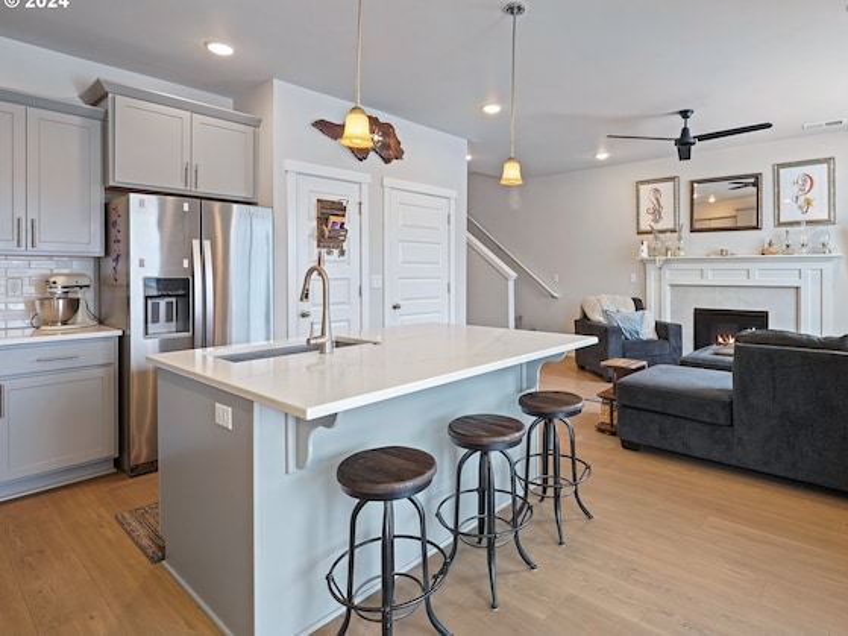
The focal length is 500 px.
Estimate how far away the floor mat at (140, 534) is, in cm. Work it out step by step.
Endpoints: (137, 507), (154, 564)
Real span ≈ 29.4 cm
Apparent span = √((154 − 137)² + (564 − 507)²) = 59 px
Distance from the camera = focal length × real span ÷ apparent span = 500 × 29.4 ÷ 59 = 249.2 cm
